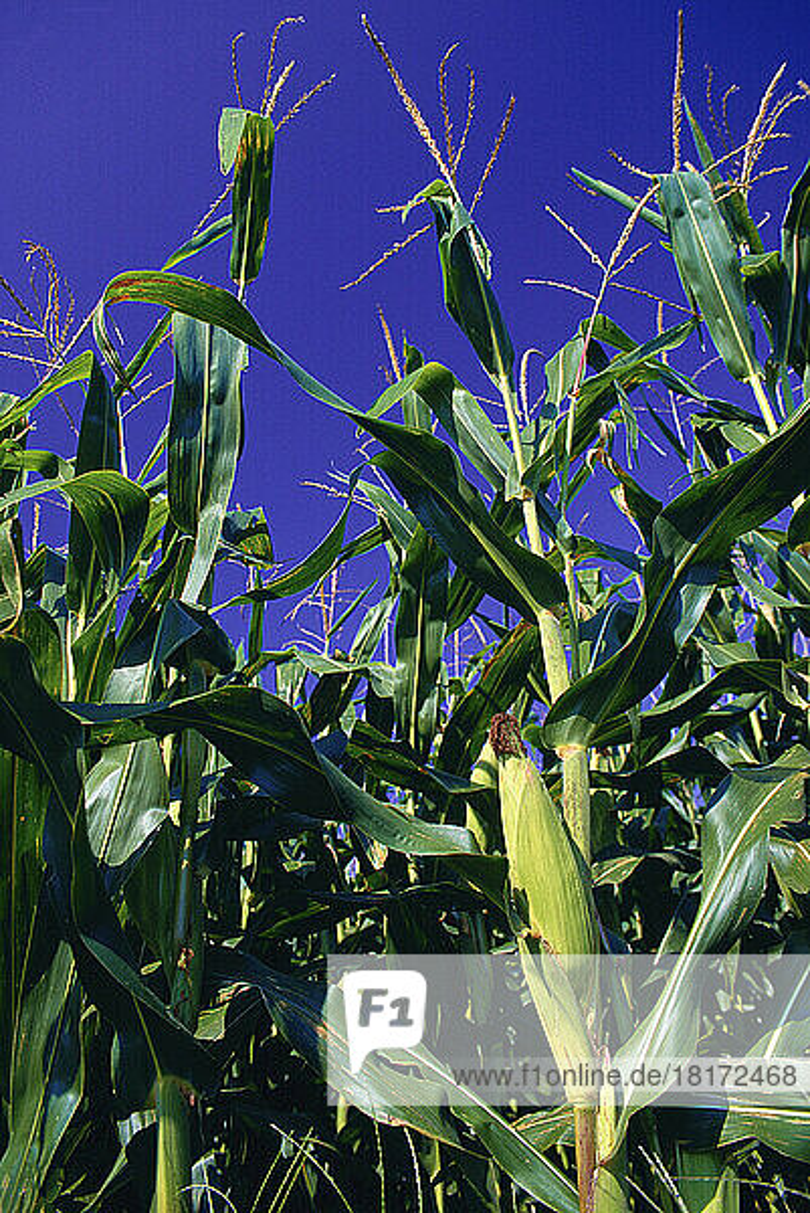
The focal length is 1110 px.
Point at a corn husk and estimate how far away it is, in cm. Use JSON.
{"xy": [548, 908], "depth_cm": 80.8}
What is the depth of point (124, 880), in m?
0.861
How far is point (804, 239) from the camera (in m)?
1.206
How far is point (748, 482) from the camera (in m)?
0.880
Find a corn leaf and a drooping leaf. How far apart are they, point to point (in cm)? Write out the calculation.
Corn leaf: at (203, 437), depth ~ 100.8 cm
Drooping leaf: at (279, 761), depth ~ 88.3 cm
Offset in the image plane ~ 28.9 cm
Depth offset = 100.8 - 88.3 = 12.5 cm
Total distance = sqrt(offset in the image plane**2 + depth offset**2) = sqrt(28.9**2 + 12.5**2) = 31.5 cm
